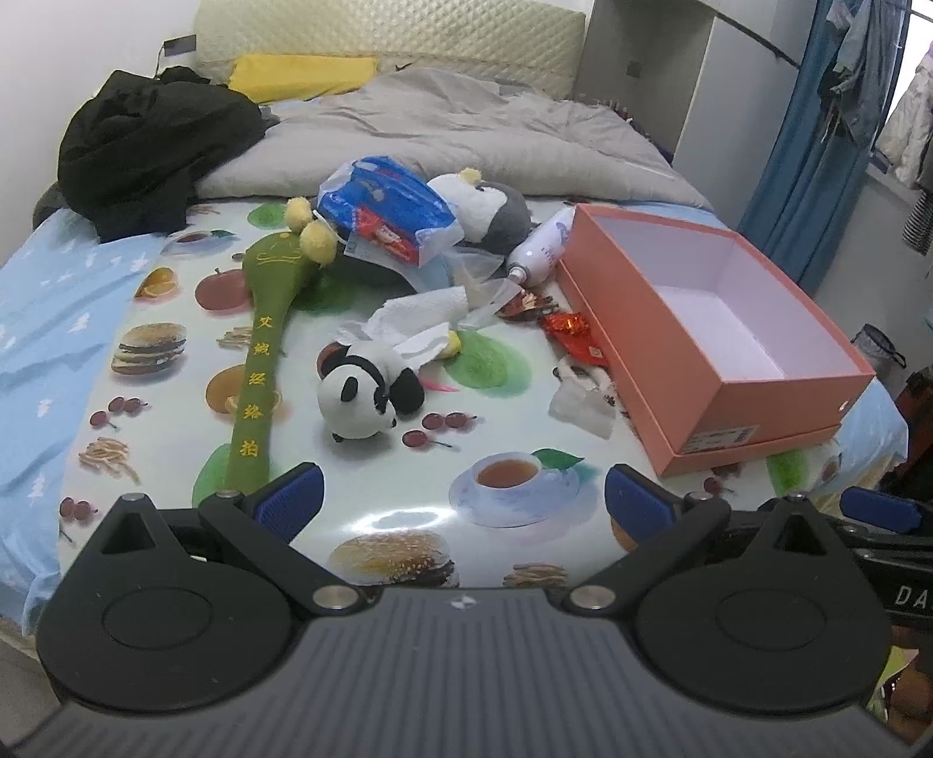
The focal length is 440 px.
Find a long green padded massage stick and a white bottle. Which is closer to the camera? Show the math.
Long green padded massage stick: pixel (277, 269), depth: about 45.6 cm
White bottle: pixel (529, 264), depth: about 55.1 cm
Compare the depths: 45.6 < 55.1
Closer: long green padded massage stick
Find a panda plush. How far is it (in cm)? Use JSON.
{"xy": [367, 385], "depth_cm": 33.4}
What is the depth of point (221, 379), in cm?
38.5
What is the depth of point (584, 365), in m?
0.467
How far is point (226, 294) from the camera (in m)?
0.481
